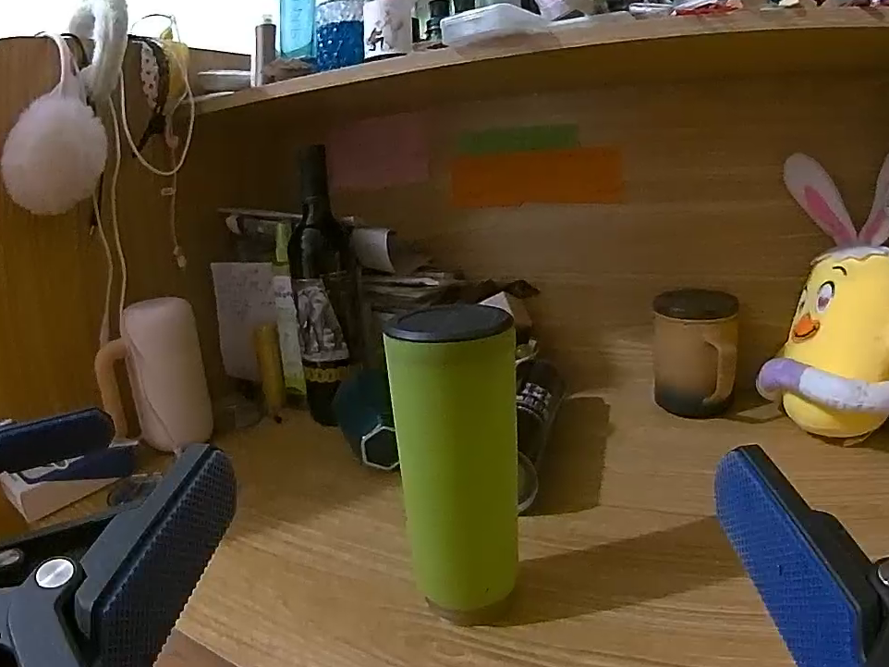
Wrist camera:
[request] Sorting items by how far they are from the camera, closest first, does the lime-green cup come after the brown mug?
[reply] no
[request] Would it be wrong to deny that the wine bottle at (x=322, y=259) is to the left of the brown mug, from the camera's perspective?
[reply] yes
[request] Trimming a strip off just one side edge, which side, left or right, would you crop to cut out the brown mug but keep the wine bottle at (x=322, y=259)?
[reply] right
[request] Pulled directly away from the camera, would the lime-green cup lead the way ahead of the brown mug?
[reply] no
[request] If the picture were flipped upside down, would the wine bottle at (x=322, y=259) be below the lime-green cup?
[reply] yes
